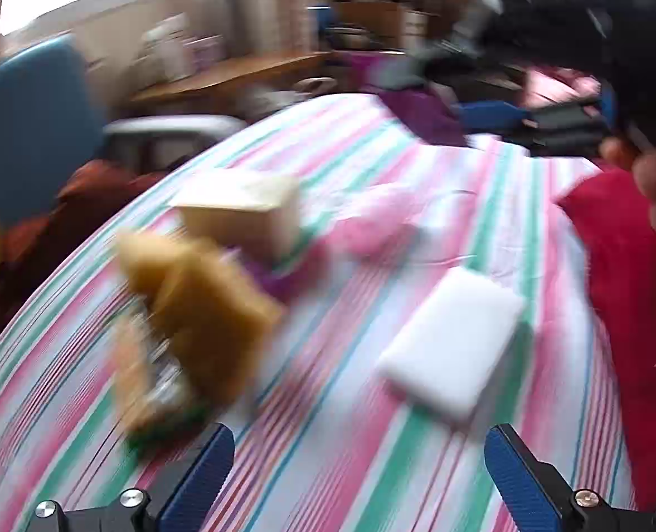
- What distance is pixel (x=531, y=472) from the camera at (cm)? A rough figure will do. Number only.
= 6
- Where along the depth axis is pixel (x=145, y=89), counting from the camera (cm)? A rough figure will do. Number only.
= 93
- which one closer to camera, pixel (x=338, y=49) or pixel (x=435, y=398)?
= pixel (x=435, y=398)
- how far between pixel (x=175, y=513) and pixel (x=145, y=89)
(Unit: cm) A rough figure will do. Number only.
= 124
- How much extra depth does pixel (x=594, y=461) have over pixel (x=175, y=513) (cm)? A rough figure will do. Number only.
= 6
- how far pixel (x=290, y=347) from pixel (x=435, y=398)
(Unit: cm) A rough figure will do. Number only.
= 9
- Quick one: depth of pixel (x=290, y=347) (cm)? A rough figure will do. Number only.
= 20
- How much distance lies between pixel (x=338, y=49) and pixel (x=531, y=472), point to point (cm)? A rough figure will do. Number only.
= 172
